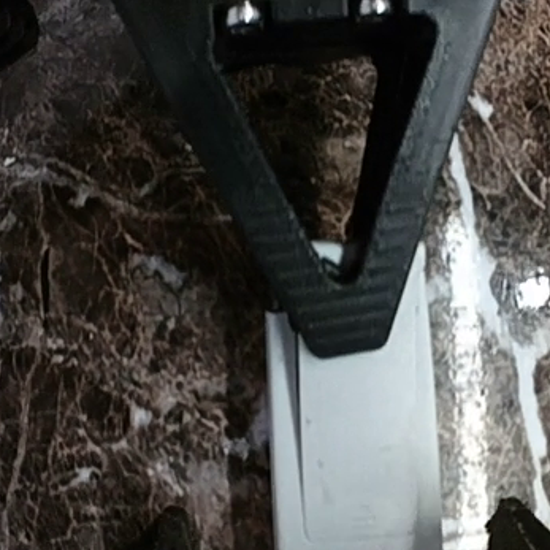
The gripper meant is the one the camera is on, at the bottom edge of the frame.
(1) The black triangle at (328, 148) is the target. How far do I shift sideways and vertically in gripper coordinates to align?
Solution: 3 mm to the left, 50 mm up
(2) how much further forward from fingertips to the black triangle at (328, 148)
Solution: 88 mm
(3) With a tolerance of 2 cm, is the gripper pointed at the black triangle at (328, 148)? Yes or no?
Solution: no
